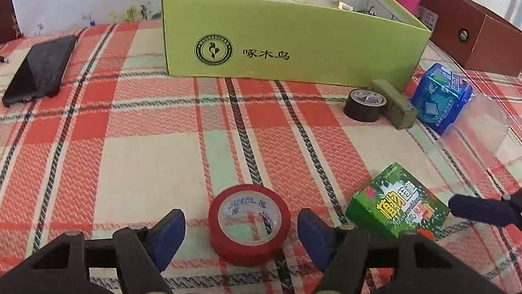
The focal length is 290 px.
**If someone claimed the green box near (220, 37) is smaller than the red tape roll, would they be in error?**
Yes.

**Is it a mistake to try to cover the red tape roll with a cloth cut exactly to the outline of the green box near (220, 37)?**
No.

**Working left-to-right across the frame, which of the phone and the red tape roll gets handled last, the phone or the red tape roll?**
The red tape roll.

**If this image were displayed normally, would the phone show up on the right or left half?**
Left.

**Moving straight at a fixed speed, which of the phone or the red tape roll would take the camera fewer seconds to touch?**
The red tape roll.

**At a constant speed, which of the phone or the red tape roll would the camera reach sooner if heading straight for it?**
The red tape roll.

